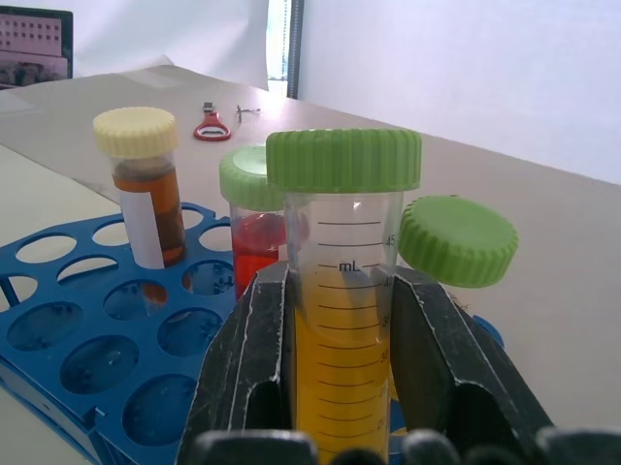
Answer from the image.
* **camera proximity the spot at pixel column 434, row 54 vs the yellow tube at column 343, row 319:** The yellow tube at column 343, row 319
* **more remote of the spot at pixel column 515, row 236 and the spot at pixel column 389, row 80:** The spot at pixel column 389, row 80
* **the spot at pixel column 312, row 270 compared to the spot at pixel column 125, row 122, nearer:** The spot at pixel column 312, row 270
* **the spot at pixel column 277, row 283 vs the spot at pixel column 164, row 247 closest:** The spot at pixel column 277, row 283
